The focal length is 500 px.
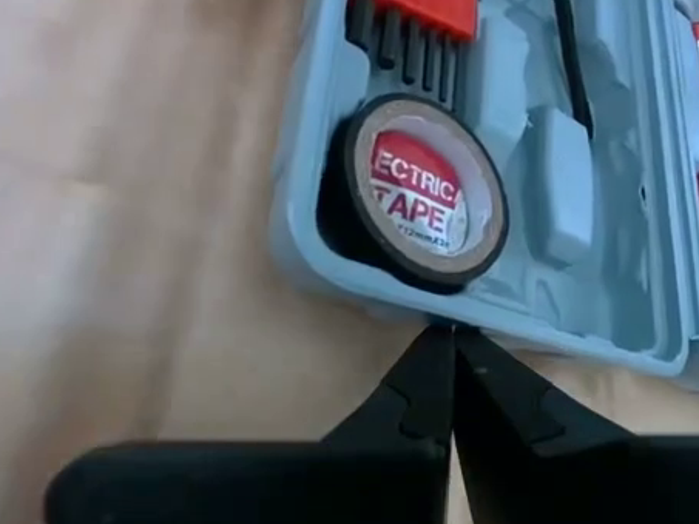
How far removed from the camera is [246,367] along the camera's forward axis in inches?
3.91

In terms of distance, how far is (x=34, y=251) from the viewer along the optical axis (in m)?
0.09

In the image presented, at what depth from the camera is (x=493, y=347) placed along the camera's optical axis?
0.284ft

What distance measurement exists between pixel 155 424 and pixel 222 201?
0.04 metres

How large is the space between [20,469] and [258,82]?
87 millimetres

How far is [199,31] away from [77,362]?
7.4 centimetres

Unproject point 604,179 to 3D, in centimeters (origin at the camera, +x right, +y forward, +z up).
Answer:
(8.3, 15.4, 2.7)

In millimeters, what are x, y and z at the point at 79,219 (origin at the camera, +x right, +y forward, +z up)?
(-46, 93, 7)

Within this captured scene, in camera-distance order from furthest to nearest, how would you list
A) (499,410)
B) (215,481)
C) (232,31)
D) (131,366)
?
(232,31)
(131,366)
(499,410)
(215,481)

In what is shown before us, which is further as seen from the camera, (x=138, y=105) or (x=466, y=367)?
(x=138, y=105)

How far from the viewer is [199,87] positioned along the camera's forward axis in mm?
110

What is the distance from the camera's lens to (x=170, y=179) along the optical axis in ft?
0.33

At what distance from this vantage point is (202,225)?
0.333 ft

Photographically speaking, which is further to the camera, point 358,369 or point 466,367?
point 358,369

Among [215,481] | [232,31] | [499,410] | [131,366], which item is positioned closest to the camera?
[215,481]

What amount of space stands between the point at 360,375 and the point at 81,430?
0.05 m

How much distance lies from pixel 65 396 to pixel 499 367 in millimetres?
69

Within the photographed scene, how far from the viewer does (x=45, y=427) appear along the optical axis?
8.2cm

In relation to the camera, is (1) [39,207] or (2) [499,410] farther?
(1) [39,207]

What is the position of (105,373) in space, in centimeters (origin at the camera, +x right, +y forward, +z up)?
(-4.0, 8.7, -1.8)

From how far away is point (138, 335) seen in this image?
9.2cm

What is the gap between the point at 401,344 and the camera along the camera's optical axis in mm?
116
